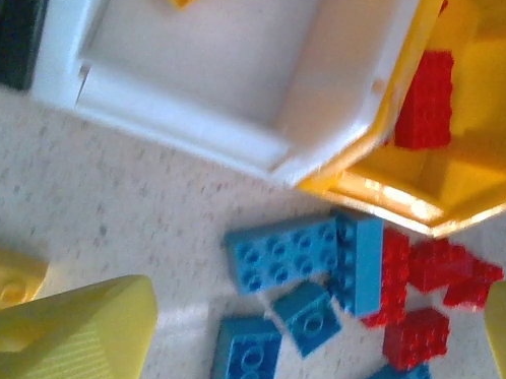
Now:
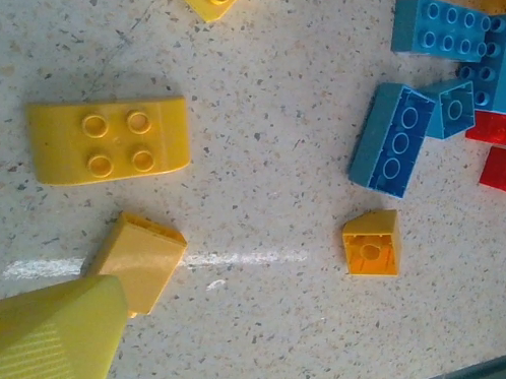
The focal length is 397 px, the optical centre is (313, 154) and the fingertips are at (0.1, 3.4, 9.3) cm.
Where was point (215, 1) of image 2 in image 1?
out of view
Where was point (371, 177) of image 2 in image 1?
out of view
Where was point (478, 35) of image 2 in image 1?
[325, 246]
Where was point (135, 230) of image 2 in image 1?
out of view
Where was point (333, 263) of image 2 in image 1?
out of view
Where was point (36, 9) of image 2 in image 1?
out of view
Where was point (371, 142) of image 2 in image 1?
out of view
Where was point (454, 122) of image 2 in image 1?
[315, 336]
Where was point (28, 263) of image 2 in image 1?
out of view
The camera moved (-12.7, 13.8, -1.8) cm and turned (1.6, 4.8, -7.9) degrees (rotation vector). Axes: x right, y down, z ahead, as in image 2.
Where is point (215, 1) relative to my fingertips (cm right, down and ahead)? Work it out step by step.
Match in image 1: out of view, so can't triangulate
Estimated depth ≈ 16.5 cm
Right of the camera = (x − centre x) × depth / focal length = (215 − 313) × 16.5 / 397 = -4.1 cm
Down from the camera = (y − centre y) × depth / focal length = (1 − 154) × 16.5 / 397 = -6.4 cm
Offset = (right, down, depth) − fingertips = (-4.1, -6.4, 16.5) − (0.1, 3.4, 9.3) = (-4.2, -9.8, 7.2) cm
Is that point where the fingertips would close? no
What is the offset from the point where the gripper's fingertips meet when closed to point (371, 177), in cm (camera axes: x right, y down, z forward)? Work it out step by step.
Match in image 1: out of view, so can't triangulate
Estimated depth ≈ 22.8 cm
Right of the camera = (x − centre x) × depth / focal length = (371 − 313) × 22.8 / 397 = 3.3 cm
Down from the camera = (y − centre y) × depth / focal length = (177 − 154) × 22.8 / 397 = 1.3 cm
Offset = (right, down, depth) − fingertips = (3.3, 1.3, 22.8) − (0.1, 3.4, 9.3) = (3.2, -2.1, 13.5) cm
Is that point where the fingertips would close? no
